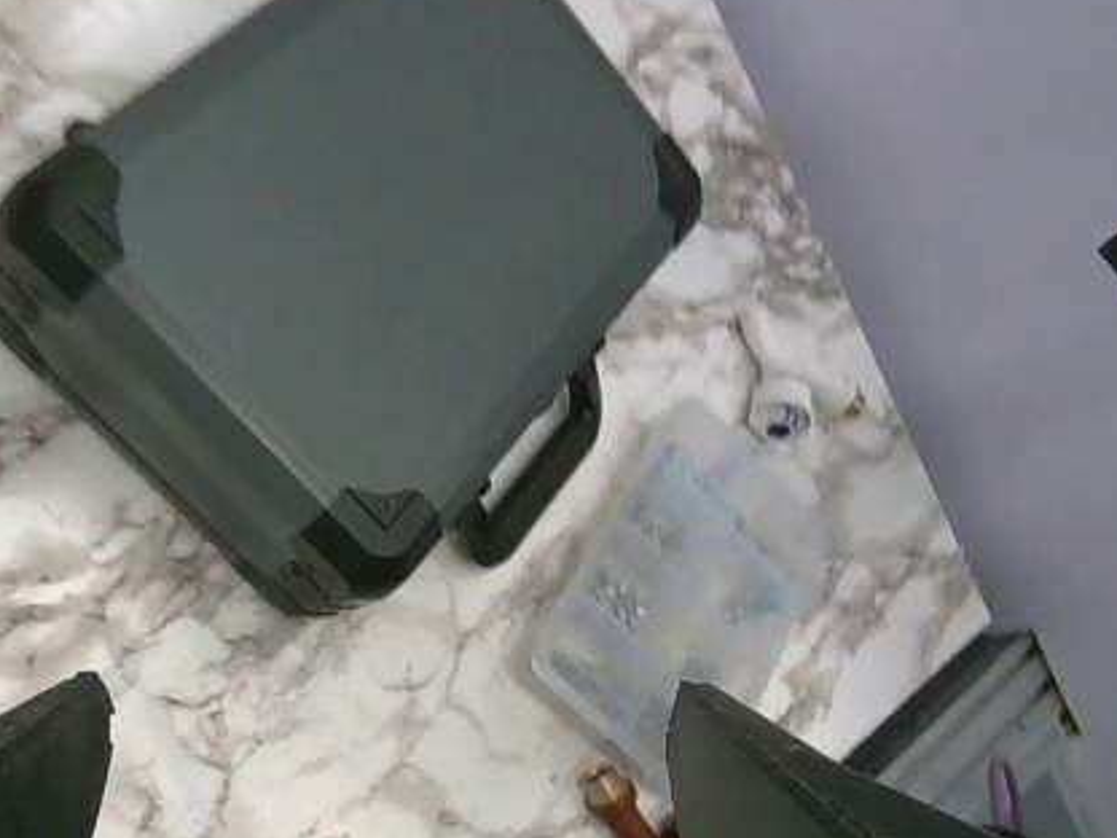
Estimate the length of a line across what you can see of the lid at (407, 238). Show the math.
Real size ≈ 20.6 cm
Edge pixels: (243, 25), (539, 408)
Apparent size = √((539 - 243)² + (408 - 25)²) = 484 px
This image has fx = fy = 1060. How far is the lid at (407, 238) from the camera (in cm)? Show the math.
Distance = focal length × real size / apparent size = 1060 × 20.6 / 484 = 45.1 cm
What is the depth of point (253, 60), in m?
0.44
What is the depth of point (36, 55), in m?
0.49
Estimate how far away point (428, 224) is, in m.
0.47
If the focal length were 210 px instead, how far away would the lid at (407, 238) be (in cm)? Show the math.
Distance = focal length × real size / apparent size = 210 × 20.6 / 484 = 8.9 cm
